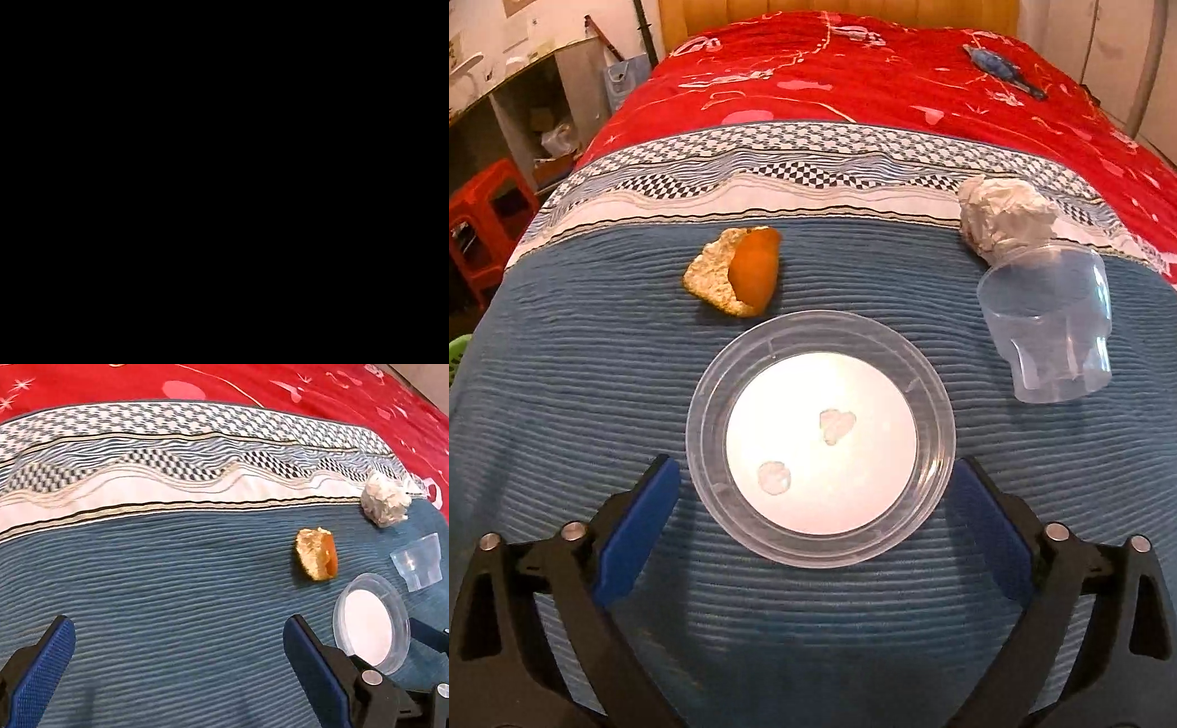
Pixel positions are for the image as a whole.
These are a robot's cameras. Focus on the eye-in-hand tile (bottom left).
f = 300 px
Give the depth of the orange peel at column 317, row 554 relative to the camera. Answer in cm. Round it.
24
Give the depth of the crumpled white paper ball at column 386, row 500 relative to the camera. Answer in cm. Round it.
30
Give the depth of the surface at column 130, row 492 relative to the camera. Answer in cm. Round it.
23
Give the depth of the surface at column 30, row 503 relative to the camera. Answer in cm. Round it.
21
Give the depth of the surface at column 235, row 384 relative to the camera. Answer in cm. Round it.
41
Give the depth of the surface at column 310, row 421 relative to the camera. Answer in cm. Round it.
42
